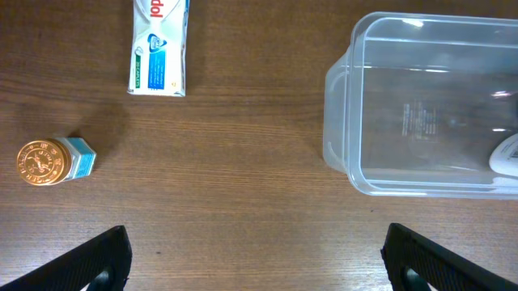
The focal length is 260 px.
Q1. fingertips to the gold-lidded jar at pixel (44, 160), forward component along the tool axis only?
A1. Roughly 0.116 meters ahead of the tips.

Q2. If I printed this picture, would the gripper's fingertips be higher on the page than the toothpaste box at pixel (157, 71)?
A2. No.

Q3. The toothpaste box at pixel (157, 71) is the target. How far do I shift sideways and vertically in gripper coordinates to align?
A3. Go 0.094 meters left and 0.028 meters up.

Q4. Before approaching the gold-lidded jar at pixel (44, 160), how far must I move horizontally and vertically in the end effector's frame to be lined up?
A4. You'd move 0.177 meters left and 0.032 meters down.

